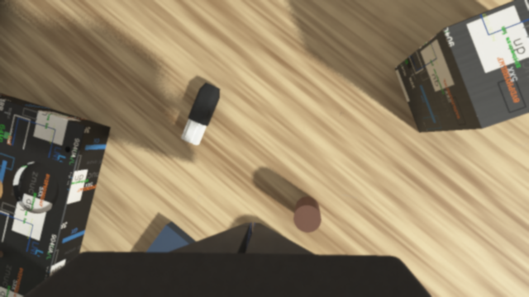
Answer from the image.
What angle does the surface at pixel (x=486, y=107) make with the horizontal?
Approximately 0 degrees
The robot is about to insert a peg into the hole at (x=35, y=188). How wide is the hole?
Approximately 3.7 cm
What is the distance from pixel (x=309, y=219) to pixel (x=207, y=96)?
Approximately 10.5 cm
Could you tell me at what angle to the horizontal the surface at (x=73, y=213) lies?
Approximately 90 degrees
